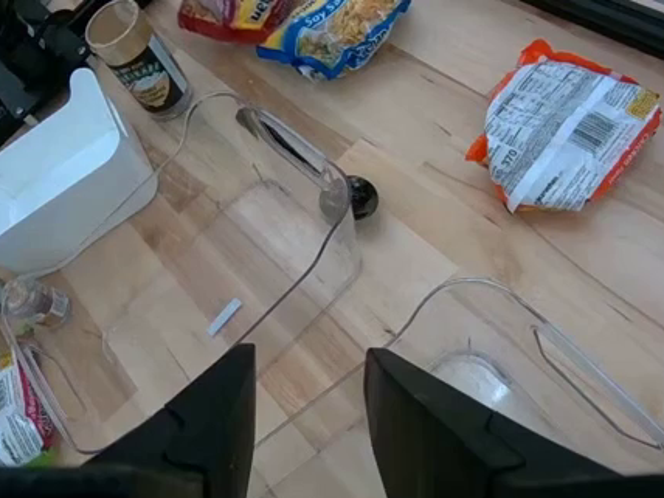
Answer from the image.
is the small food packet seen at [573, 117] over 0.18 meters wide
no
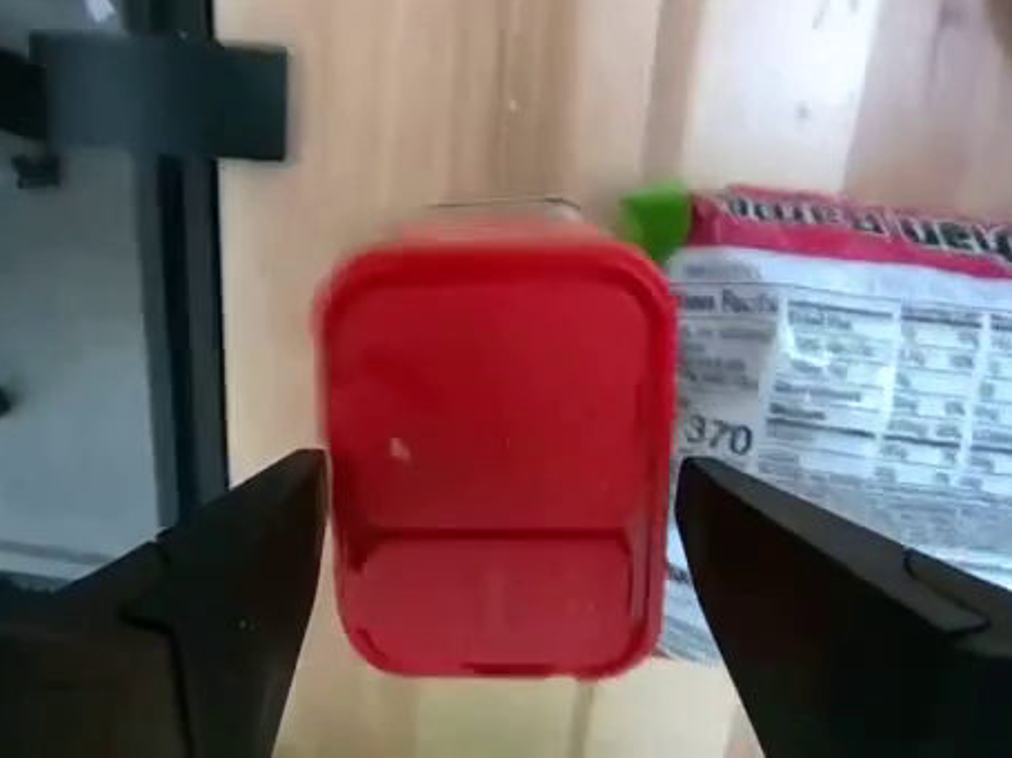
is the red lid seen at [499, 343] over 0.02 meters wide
yes
